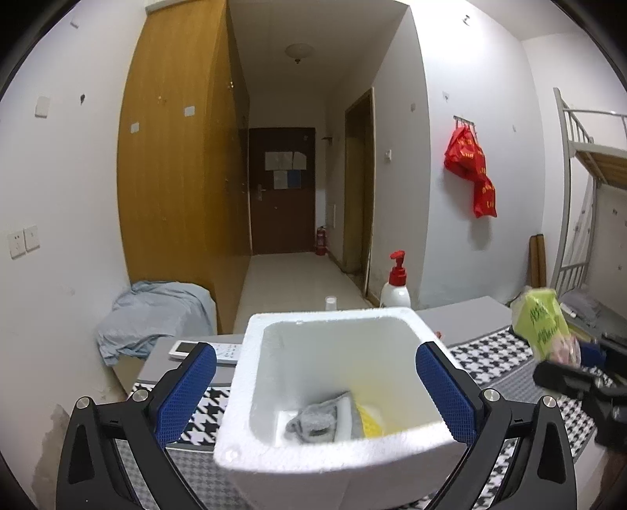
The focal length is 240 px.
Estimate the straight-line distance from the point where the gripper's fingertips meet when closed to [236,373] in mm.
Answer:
79

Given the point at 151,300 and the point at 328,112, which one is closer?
the point at 151,300

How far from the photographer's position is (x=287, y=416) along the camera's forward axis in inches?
10.52

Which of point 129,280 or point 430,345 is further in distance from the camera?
point 129,280

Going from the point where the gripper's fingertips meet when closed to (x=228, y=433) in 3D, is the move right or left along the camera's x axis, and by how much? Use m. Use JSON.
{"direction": "left", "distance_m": 0.050}

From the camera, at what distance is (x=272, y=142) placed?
3304 mm

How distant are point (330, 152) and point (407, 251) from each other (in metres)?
2.296

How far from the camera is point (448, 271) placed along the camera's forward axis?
145.2 cm

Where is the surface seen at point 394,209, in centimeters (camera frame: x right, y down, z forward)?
(59.3, -47.9, 170.4)

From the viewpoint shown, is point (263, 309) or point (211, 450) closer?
point (211, 450)

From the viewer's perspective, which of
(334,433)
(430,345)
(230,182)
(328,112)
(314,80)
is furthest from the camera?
(328,112)

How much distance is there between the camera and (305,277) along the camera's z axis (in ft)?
9.668

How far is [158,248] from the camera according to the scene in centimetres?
117.2

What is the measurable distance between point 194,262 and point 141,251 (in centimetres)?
36.8

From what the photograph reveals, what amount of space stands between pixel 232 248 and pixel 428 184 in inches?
64.51

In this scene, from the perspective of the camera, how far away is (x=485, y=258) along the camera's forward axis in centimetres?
148.9

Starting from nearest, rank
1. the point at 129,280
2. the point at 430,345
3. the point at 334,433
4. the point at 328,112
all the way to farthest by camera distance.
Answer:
the point at 430,345 → the point at 334,433 → the point at 129,280 → the point at 328,112

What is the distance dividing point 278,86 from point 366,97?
5.331 feet

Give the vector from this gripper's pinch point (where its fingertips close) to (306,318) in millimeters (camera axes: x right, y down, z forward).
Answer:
(-9, 12, 114)

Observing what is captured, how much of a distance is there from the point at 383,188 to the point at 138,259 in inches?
72.76

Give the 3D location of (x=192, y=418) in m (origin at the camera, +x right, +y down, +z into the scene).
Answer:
(-0.176, 0.209, 0.269)

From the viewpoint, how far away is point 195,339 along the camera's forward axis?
1.446ft

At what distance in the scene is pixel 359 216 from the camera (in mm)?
2780

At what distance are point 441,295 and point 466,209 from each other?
0.611 meters

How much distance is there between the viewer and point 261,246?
3819mm

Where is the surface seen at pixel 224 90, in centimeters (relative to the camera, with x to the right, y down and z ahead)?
(-67.3, -135.5, 131.8)

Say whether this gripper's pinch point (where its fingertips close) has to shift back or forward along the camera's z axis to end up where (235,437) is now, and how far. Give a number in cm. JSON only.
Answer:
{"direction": "back", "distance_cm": 2.2}
